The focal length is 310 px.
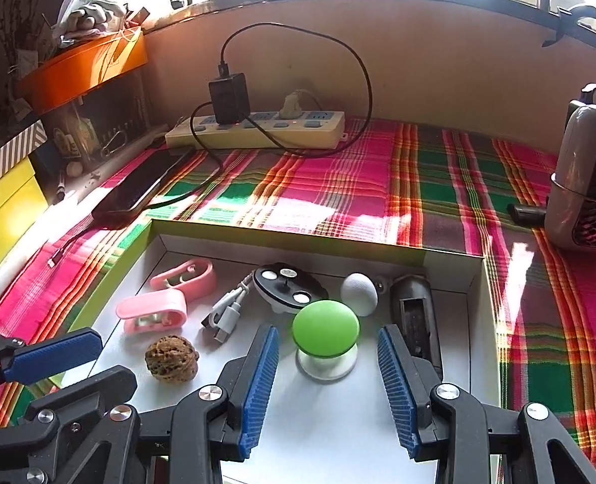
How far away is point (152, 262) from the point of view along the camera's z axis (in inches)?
9.10

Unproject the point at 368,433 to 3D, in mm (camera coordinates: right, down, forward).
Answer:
(33, 96, 130)

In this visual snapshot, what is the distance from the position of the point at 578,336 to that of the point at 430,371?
165 mm

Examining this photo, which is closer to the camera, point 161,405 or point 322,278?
point 161,405

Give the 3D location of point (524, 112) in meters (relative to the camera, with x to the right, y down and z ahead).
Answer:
(0.324, -0.197, 0.332)

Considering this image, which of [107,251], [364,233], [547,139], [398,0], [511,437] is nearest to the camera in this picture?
[511,437]

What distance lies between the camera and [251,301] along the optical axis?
7.91 inches

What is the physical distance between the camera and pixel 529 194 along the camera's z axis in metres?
0.268

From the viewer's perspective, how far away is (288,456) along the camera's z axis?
126mm

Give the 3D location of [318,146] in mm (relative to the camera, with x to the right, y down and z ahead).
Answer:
(23, -114, 358)

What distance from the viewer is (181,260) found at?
23.7 centimetres

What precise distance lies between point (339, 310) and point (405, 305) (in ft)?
0.130

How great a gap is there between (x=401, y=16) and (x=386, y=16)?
2.1cm

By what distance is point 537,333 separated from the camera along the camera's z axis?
152mm

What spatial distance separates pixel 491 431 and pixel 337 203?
0.233 meters

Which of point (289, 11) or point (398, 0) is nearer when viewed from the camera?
point (398, 0)

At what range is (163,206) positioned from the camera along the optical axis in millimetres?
308

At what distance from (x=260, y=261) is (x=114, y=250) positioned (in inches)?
6.25

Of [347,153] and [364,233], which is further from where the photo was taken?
[347,153]

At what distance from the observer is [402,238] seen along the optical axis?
0.233 metres

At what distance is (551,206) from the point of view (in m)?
0.198

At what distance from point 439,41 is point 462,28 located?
1.59 inches

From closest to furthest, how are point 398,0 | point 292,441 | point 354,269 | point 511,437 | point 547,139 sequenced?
point 511,437 → point 292,441 → point 354,269 → point 398,0 → point 547,139
